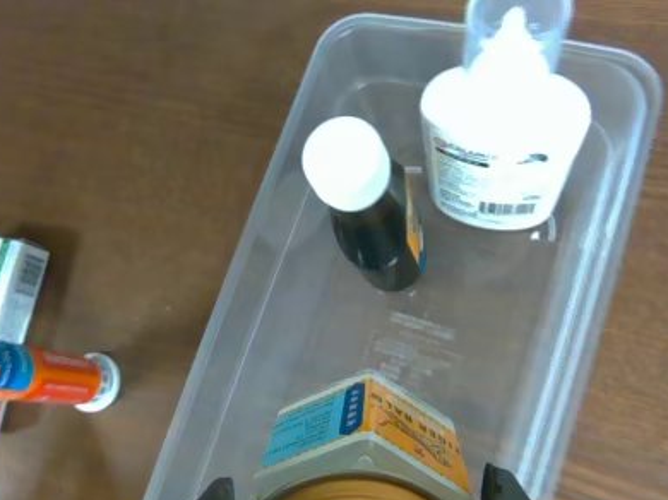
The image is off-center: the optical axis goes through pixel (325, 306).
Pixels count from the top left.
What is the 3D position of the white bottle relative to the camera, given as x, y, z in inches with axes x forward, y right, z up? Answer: (7.8, 2.5, 2.8)
